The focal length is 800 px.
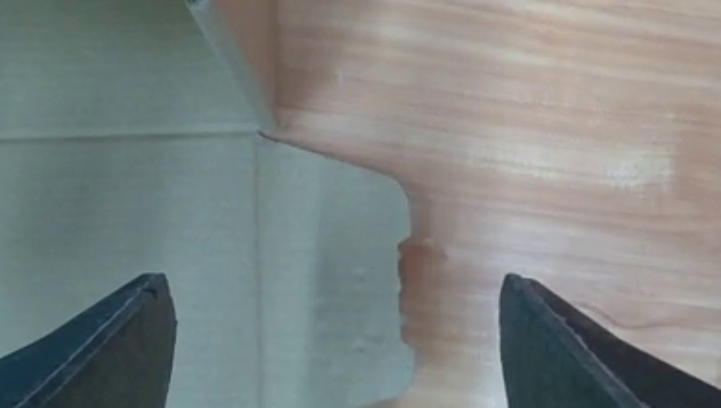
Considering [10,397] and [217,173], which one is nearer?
[10,397]

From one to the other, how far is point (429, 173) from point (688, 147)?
0.08m

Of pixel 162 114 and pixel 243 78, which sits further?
pixel 162 114

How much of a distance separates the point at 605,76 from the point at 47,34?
0.551 feet

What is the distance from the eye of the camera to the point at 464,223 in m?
0.23

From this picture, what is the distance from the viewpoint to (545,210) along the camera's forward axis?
0.23 meters

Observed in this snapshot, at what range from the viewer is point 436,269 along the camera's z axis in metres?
0.23

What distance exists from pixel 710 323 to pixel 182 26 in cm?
17.9

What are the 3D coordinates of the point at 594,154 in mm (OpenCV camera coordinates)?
(68, -14, 236)

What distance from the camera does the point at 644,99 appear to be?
0.776 ft

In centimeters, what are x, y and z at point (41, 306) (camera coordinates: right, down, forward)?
(-9.5, 3.1, 23.4)

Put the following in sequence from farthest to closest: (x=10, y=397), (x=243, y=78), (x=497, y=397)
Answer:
(x=497, y=397) > (x=243, y=78) > (x=10, y=397)

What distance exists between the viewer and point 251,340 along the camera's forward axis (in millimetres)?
234

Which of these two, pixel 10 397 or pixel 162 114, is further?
pixel 162 114

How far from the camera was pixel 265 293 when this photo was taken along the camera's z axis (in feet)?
0.77

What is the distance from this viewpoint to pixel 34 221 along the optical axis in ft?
0.77

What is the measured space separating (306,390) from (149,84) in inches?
4.03

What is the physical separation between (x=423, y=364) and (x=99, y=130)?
0.390 ft

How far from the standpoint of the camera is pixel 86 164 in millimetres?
236

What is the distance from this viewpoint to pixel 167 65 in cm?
23.8

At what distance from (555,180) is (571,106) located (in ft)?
0.07

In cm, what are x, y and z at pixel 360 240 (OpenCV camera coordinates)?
(0.0, 1.1, 23.5)

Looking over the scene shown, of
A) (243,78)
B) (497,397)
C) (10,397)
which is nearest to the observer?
(10,397)
